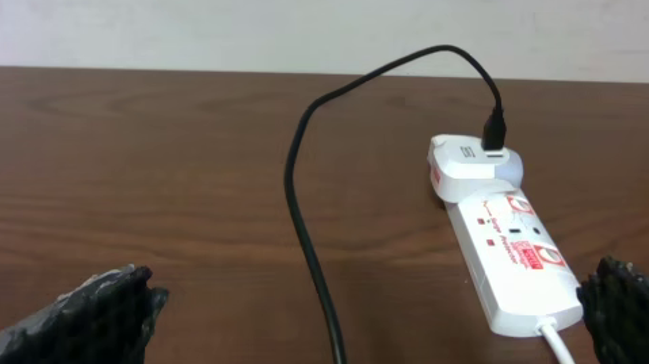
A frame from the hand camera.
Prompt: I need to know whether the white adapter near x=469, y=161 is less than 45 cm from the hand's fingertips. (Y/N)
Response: Y.

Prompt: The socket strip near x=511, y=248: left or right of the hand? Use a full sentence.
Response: The lateral correction needed for the socket strip near x=511, y=248 is to the right.

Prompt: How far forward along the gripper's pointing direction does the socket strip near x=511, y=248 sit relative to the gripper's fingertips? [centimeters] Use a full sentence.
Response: The remaining forward travel before the fingers are even with the socket strip near x=511, y=248 is 17.3 cm.

